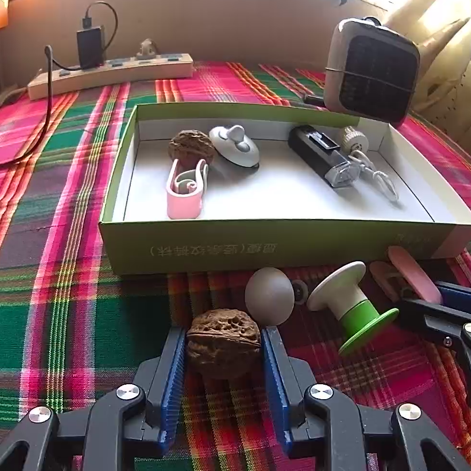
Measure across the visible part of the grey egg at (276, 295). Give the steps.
Physical span: about 2.1 cm
Opposite edges: (245, 299), (294, 294)
Span in the image = sqrt((294 - 245)^2 + (299 - 294)^2) = 49 px
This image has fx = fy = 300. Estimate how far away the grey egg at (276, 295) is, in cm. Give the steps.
Distance = focal length * physical span / span in the image = 300 * 2.1 / 49 = 12.9 cm
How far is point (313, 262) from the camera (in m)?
0.155
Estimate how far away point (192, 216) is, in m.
0.172
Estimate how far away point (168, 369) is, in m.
0.091
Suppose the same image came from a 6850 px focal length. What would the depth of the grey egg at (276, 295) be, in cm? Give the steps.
Distance = focal length * physical span / span in the image = 6850 * 2.1 / 49 = 293.6 cm
